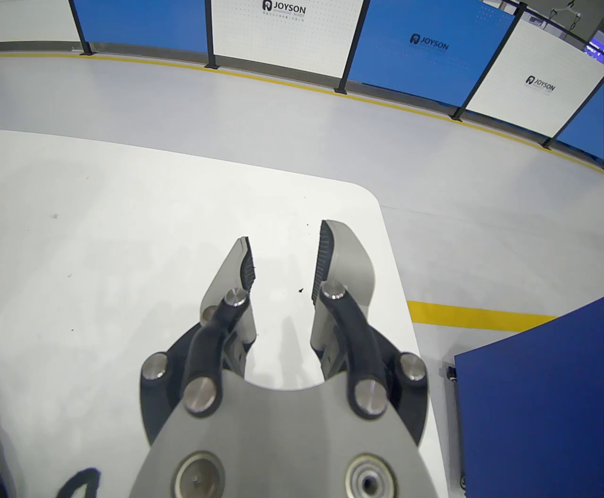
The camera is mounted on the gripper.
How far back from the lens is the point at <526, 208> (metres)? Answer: Close to 1.739 metres.
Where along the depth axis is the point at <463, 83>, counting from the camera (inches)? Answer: 88.8 inches from the camera.
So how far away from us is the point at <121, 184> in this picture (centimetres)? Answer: Close to 34.0 centimetres.
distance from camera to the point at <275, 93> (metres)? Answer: Roughly 2.191 metres.
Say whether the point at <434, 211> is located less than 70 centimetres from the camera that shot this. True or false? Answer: False
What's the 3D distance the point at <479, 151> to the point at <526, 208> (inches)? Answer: Straight line: 31.7 inches.
